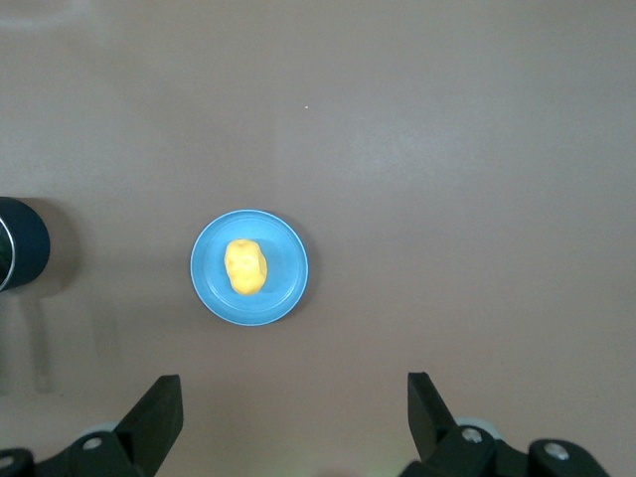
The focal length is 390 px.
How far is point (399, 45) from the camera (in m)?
0.614
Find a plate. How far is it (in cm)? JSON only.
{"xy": [288, 288], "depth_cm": 65.2}
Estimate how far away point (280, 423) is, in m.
0.696
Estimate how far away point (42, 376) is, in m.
0.696
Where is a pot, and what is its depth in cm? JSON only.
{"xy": [20, 256], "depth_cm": 59.7}
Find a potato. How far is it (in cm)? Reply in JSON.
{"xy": [244, 267], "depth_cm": 60.5}
